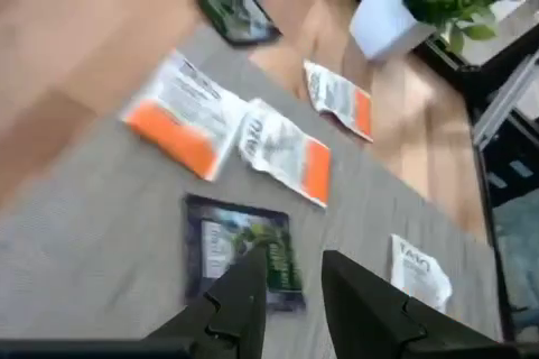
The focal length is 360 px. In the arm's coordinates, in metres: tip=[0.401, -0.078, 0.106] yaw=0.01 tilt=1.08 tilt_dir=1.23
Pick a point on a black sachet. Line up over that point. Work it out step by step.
Black sachet: pixel (232, 238)
Where the gripper would land: (180, 343)
Error right in the image: about 0.021 m
Error up in the image: about 0.062 m
Image right, in the arm's axes = (cos(yaw), sin(yaw)) = (cos(0.01), sin(0.01)) = (1.000, 0.010)
Image up, in the arm's axes = (-sin(yaw), cos(yaw)) = (-0.010, 1.000)
Move = error right * image right + error up * image up = 0.021 * (1.000, 0.010) + 0.062 * (-0.010, 1.000) = (0.020, 0.062) m
Target = tip + move = (0.401, -0.078) + (0.020, 0.062) = (0.421, -0.016) m
Length of the move = sqrt(0.020^2 + 0.062^2) = 0.065 m
Already lined up (within 0.02 m)? 0.065 >= 0.02, so no
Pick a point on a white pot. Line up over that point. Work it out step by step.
White pot: pixel (389, 22)
Where the gripper would land: (180, 343)
Error right in the image: about 0.159 m
Error up in the image: about 0.347 m
Image right, in the arm's axes = (cos(yaw), sin(yaw)) = (cos(0.01), sin(0.01)) = (1.000, 0.010)
Image up, in the arm's axes = (-sin(yaw), cos(yaw)) = (-0.010, 1.000)
Move = error right * image right + error up * image up = 0.159 * (1.000, 0.010) + 0.347 * (-0.010, 1.000) = (0.156, 0.349) m
Target = tip + move = (0.401, -0.078) + (0.156, 0.349) = (0.557, 0.271) m
Length of the move = sqrt(0.156^2 + 0.349^2) = 0.382 m
Already lined up (within 0.02 m)? 0.382 >= 0.02, so no
